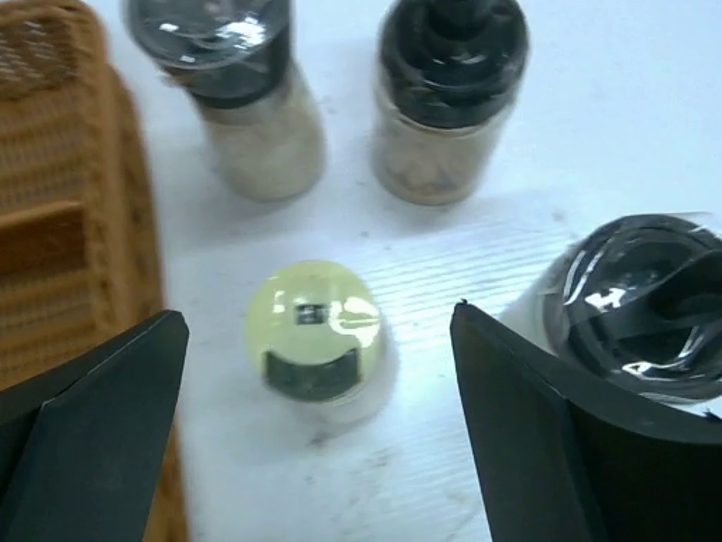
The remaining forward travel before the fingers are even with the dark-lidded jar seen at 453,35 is one hundred three millimetres.
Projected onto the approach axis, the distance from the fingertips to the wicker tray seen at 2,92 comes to two hundred six millimetres.
